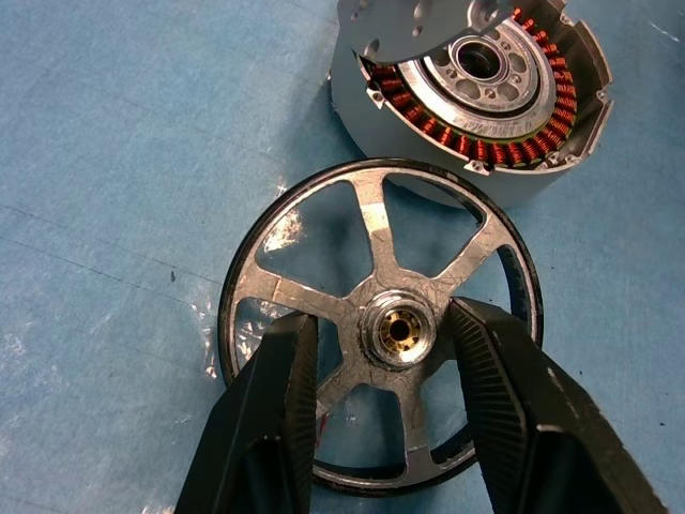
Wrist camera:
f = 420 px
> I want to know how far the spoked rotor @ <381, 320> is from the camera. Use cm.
10.1 cm.
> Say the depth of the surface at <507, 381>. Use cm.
7.0 cm.
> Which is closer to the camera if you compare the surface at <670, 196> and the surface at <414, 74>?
The surface at <414, 74>.
